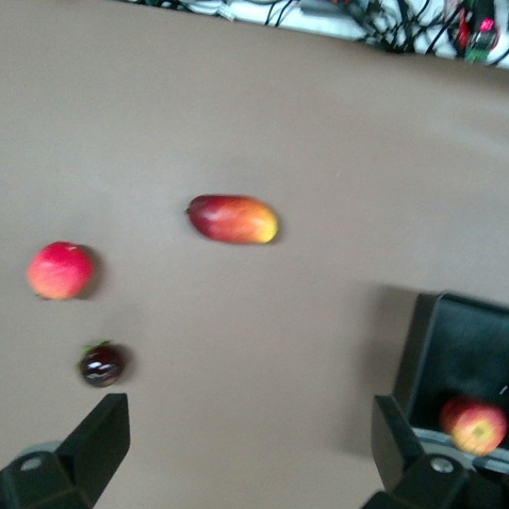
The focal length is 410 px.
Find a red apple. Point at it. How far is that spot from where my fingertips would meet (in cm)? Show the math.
Where the fingertips would meet: at (250, 416), depth ≈ 16.4 cm
Red apple: at (475, 423), depth ≈ 52.1 cm
Ahead = object depth − fingertip depth = 52.1 − 16.4 = 35.7 cm
Right of the fingertips ≈ 26.4 cm
Down from the fingertips ≈ 14.5 cm
Straight-line distance = √(ahead² + right² + down²) = √(35.7² + 26.4² + 14.5²) = 46.7 cm
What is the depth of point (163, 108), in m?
0.594
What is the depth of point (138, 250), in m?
0.603
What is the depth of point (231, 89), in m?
0.589
